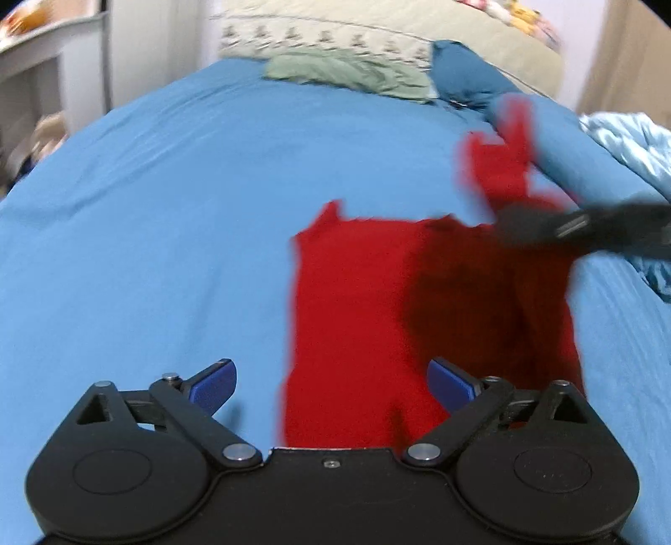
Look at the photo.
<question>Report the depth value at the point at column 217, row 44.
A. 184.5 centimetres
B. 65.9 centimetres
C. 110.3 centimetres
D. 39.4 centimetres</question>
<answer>C. 110.3 centimetres</answer>
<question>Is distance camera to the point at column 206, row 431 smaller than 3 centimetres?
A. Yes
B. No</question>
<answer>B. No</answer>
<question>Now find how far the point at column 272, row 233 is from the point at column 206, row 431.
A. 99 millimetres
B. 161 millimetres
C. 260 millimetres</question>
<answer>C. 260 millimetres</answer>
